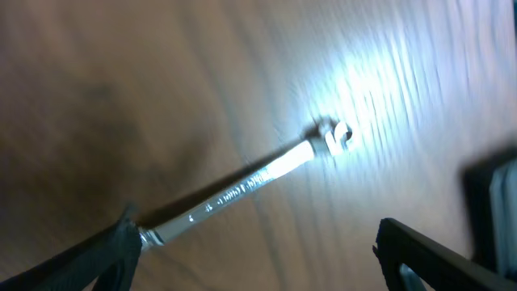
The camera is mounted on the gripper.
How much approach distance remains between the fingertips and the wrench at pixel (251, 179)?
Options: 67mm | 116mm
Answer:
67mm
What lateral correction lines the TCP up with the wrench at pixel (251, 179), in mm?
Answer:
3mm to the left
